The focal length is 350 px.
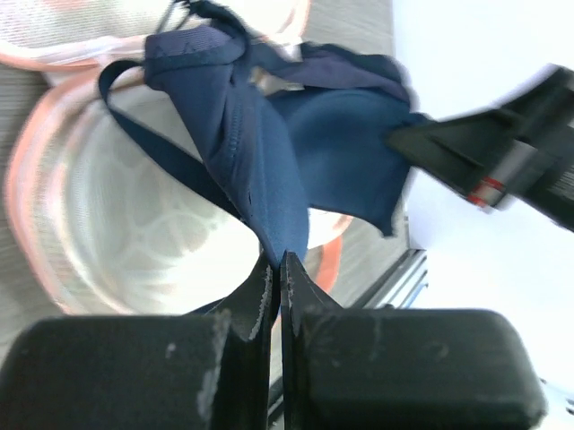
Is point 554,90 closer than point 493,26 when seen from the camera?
Yes

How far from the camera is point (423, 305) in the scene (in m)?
0.697

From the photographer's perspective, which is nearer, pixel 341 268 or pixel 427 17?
pixel 341 268

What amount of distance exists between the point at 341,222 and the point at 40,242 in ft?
0.842

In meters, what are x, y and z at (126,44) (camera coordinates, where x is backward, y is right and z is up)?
(-0.198, -0.092, 0.098)

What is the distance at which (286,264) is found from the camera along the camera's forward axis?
5.07 inches

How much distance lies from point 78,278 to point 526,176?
27.0 cm

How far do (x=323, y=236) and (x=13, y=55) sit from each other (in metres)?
0.261

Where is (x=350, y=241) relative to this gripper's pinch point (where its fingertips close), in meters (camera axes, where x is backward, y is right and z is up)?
(-0.280, 0.079, -0.011)

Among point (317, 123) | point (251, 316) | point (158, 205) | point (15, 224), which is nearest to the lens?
point (251, 316)

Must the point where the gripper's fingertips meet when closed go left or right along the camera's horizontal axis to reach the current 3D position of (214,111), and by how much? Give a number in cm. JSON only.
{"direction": "left", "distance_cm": 2.5}

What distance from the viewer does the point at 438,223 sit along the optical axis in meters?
0.668

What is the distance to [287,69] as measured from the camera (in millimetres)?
260

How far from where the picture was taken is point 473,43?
0.558 m

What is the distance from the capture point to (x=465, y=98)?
58.7cm

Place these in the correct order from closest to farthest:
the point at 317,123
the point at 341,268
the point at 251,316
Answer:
the point at 251,316, the point at 317,123, the point at 341,268

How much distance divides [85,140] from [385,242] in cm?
43.3

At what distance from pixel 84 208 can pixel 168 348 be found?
17.8 cm

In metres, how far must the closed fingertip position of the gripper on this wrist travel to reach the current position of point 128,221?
0.104

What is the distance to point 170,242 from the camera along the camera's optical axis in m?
0.225

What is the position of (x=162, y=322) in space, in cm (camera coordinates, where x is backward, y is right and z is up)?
(-3.4, -1.2, -1.0)

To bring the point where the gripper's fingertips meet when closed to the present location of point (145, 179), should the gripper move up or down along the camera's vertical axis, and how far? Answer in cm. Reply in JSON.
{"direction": "up", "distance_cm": 4.1}

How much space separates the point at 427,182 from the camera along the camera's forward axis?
2.138 feet

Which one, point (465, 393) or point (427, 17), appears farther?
point (427, 17)

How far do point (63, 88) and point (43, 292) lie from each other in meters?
0.101

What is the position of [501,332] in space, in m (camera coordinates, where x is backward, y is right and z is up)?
(-0.034, 0.021, -0.011)

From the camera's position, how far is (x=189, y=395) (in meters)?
0.030
